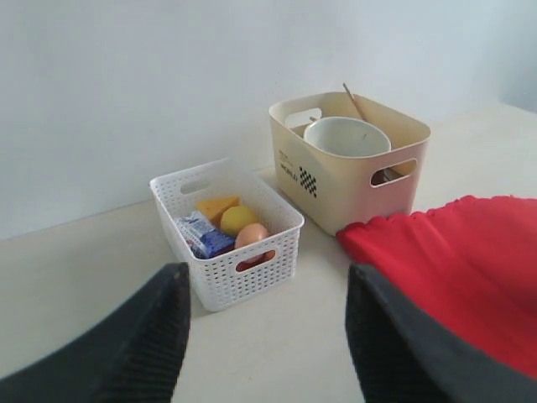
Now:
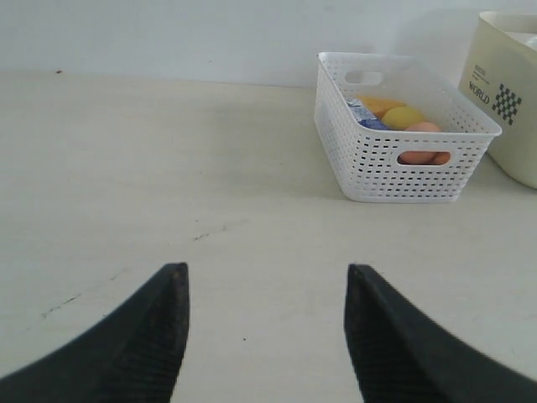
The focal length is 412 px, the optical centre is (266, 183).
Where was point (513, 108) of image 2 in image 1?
[313, 185]
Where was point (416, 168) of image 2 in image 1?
[253, 269]
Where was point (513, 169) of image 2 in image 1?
[330, 229]
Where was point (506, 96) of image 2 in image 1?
[306, 176]
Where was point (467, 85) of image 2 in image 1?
[280, 164]
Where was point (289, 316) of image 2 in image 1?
out of view
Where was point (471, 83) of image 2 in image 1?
[282, 164]
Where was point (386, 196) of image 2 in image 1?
[240, 298]
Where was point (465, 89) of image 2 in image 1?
[279, 168]
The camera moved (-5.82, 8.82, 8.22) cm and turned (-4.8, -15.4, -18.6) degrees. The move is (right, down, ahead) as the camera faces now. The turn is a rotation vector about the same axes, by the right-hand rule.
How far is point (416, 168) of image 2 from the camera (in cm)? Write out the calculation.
In image 1: (253, 269)
Lens distortion: small
Without the rotation = (253, 269) rotated by (4.8, 15.4, 18.6) degrees = (341, 245)
Shift in y = 245 - 168 = 77 px
Pixels from centre = 245 - 183 = 62 px
Depth = (focal length * move down - pixels from centre * move ahead) / shift = (412 * 8.82 - 62 * 8.22) / 77 = (3633.84 - 509.64) / 77 = 3124.2 / 77 = 40.6 cm
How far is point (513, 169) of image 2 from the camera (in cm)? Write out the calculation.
In image 1: (330, 229)
Lens distortion: small
Without the rotation = (330, 229) rotated by (4.8, 15.4, 18.6) degrees = (434, 235)
Shift in x = 434 - 513 = -79 px
Pixels from centre = 434 - 266 = 168 px
Depth = (focal length * move right - pixels from centre * move ahead) / shift = (412 * (-5.82) - 168 * 8.22) / (-79) = (-2397.84 - 1380.96) / (-79) = -3778.8 / (-79) = 47.8 cm
